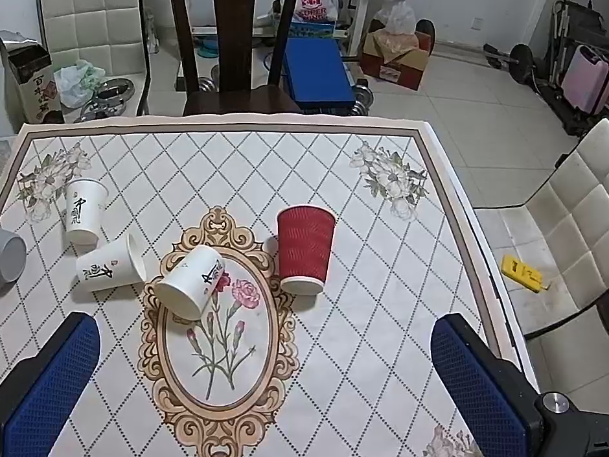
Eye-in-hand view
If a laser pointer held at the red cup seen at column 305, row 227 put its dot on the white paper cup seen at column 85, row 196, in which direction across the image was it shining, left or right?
left
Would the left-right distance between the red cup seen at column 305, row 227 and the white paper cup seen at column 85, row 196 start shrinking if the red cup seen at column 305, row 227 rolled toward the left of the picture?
yes
